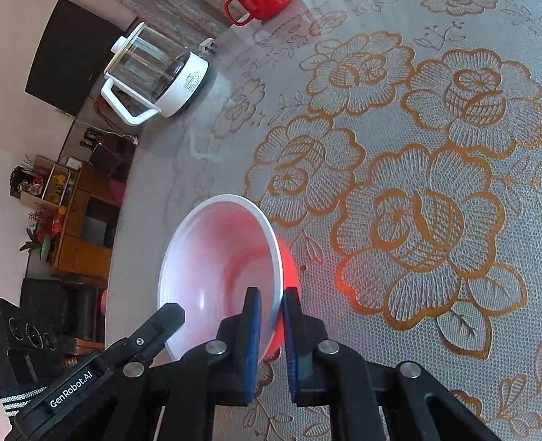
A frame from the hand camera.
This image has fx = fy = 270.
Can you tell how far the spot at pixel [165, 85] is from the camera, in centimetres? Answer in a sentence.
The spot at pixel [165, 85] is at a depth of 39.4 centimetres.
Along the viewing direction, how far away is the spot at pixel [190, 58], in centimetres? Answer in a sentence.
The distance from the camera to the spot at pixel [190, 58] is 38.9 centimetres.
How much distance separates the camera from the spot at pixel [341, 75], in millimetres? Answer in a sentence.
From the viewpoint of this photo, the spot at pixel [341, 75] is 218 millimetres away.
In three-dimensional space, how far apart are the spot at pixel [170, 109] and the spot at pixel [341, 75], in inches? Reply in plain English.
Straight-line distance, the spot at pixel [170, 109] to the spot at pixel [341, 75]: 12.8 inches.
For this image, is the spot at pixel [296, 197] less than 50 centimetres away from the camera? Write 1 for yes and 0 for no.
1
